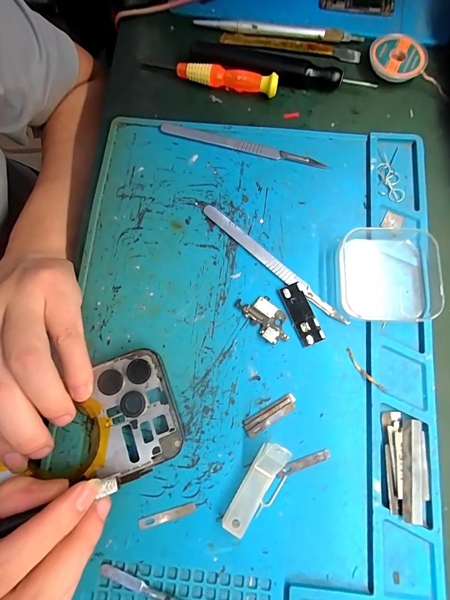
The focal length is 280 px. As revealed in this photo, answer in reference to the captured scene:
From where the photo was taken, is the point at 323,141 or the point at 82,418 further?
the point at 323,141

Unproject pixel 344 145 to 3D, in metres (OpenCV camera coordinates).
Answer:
(0.094, -0.122, 0.223)

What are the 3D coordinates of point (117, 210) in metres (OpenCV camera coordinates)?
(-0.082, -0.068, 0.214)

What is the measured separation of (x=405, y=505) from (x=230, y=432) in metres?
0.111

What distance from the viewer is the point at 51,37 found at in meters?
0.248

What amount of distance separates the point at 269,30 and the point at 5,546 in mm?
383

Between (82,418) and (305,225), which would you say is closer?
(82,418)

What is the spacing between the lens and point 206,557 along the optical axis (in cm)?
17.0

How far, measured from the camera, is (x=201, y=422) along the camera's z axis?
0.610ft

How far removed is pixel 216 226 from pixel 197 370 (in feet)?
0.348

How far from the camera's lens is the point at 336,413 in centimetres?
18.5

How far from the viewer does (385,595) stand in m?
0.162

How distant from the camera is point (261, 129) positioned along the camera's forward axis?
0.744 feet

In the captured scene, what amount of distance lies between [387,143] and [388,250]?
90 millimetres

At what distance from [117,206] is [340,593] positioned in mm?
288

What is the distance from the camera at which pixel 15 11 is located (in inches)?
8.75

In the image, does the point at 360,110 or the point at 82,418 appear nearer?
the point at 82,418

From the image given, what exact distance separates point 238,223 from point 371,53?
0.177m

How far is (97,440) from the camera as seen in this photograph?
0.588 feet

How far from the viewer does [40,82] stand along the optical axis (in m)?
0.244

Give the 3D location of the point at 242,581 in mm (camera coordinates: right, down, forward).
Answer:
(10, 167, 168)
